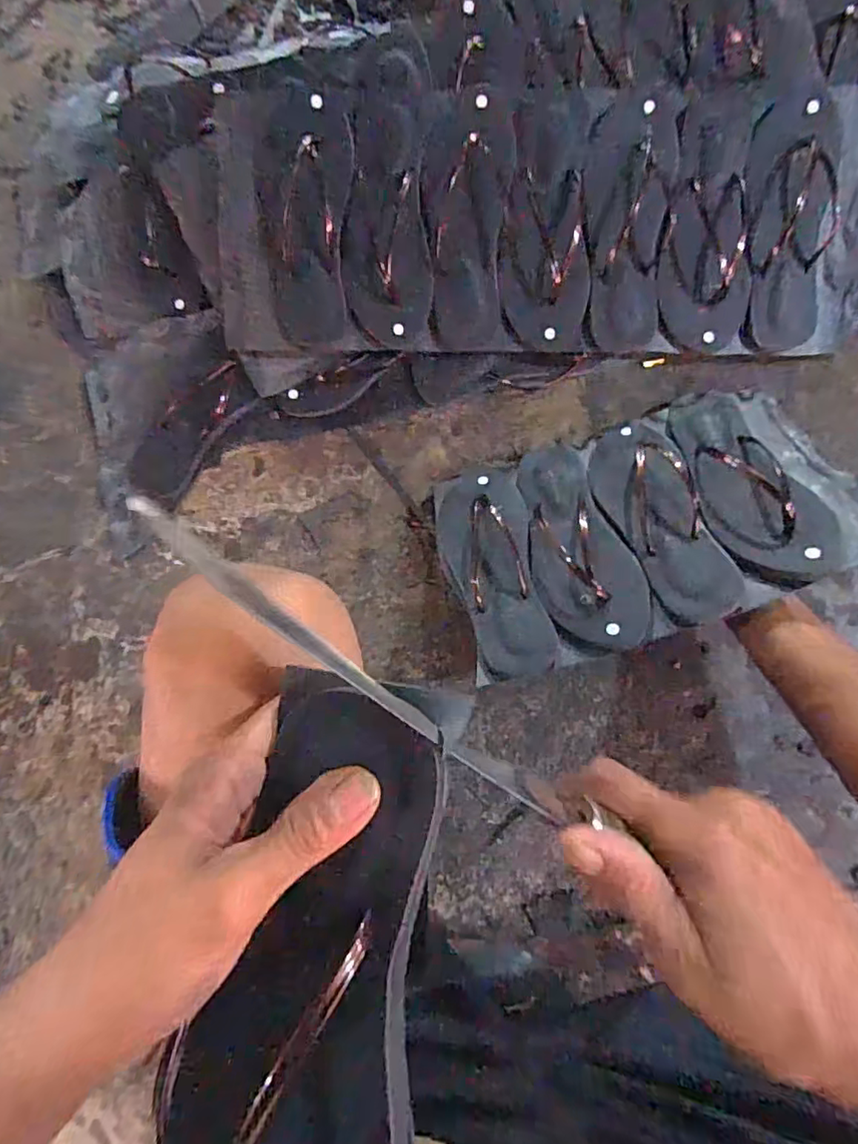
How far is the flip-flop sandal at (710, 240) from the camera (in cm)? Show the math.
Endpoints: (705, 94), (703, 354)
Actual size ≈ 28.4 cm
Size in pixels = √((705 − 703)² + (354 − 94)²) = 260 px
Focal length ≈ 580 px
Distance = focal length × actual size / size in pixels = 580 × 28.4 / 260 = 63.4 cm
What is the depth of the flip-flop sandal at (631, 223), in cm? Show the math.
Endpoints: (628, 91), (628, 352)
Actual size ≈ 29.1 cm
Size in pixels = 352 − 91 = 261 px
Distance = focal length × actual size / size in pixels = 580 × 29.1 / 261 = 64.7 cm
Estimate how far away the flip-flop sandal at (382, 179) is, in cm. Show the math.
Endpoints: (388, 48), (388, 348)
Actual size ≈ 34.5 cm
Size in pixels = 348 − 48 = 300 px
Distance = focal length × actual size / size in pixels = 580 × 34.5 / 300 = 66.7 cm
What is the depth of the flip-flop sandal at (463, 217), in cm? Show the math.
Endpoints: (468, 87), (468, 350)
Actual size ≈ 30.0 cm
Size in pixels = 350 − 87 = 263 px
Distance = focal length × actual size / size in pixels = 580 × 30.0 / 263 = 66.2 cm
